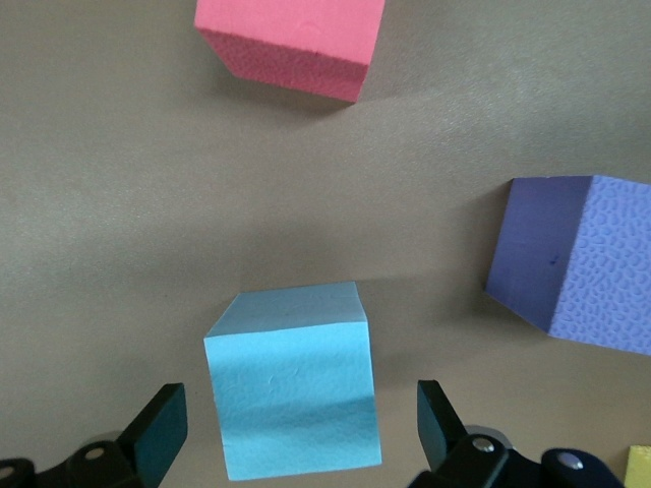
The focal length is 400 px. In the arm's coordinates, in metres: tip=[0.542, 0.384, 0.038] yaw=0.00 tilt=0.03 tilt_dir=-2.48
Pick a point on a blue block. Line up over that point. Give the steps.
Blue block: at (288, 351)
Spot straight below the gripper: (301, 388)
Gap right in the picture ≈ -0.003 m
Gap up in the picture ≈ 0.025 m
Picture right, in the arm's axes = (cos(yaw), sin(yaw)) = (cos(0.00), sin(0.00)) = (1.000, 0.000)
Picture up, in the arm's axes = (-sin(yaw), cos(yaw)) = (0.000, 1.000)
Move = gap right × picture right + gap up × picture up = -0.003 × (1.000, 0.000) + 0.025 × (0.000, 1.000) = (-0.003, 0.025) m
New position = tip + move = (0.542, 0.384) + (-0.003, 0.025) = (0.539, 0.409) m
Length of the move = √((-0.003)² + 0.025²) = 0.025 m
Lined up before moving (within 0.02 m)? 0.025 ≥ 0.02, so no
